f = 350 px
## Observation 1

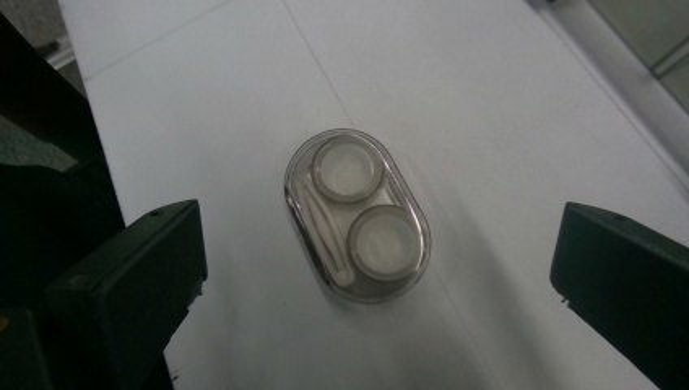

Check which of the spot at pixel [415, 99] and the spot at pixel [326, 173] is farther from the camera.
spot at pixel [415, 99]

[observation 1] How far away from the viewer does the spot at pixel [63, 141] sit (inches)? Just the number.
14.1

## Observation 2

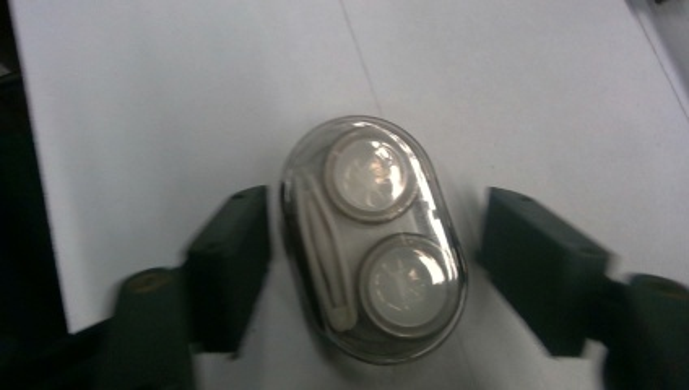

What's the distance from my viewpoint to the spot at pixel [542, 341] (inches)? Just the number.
2.8

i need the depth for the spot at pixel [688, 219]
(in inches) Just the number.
4.2

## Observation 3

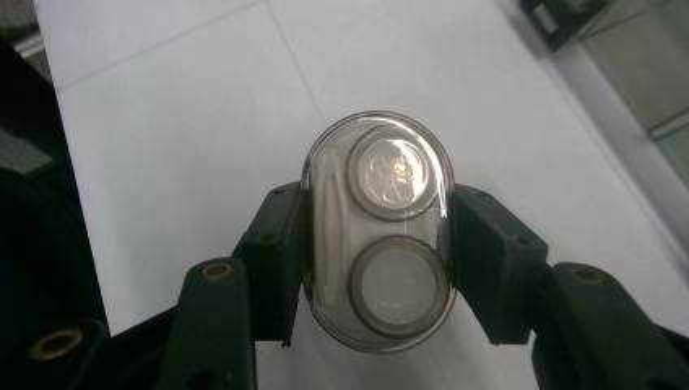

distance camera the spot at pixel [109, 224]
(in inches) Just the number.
5.7

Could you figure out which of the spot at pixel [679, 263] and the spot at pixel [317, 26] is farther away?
spot at pixel [317, 26]

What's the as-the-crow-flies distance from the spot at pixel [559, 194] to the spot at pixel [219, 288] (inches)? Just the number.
4.9

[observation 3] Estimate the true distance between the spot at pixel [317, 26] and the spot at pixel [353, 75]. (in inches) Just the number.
1.2

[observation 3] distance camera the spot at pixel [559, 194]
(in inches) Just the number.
5.2

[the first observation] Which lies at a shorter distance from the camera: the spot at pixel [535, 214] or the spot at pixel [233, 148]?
spot at pixel [535, 214]

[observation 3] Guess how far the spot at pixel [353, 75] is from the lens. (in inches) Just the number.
6.0

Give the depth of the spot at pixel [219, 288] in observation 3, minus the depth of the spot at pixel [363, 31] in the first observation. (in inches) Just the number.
-3.8

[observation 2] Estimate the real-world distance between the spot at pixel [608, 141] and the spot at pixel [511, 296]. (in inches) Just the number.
2.7

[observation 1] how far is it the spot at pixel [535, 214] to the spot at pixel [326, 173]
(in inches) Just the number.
3.1

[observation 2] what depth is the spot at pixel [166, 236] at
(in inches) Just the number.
4.2

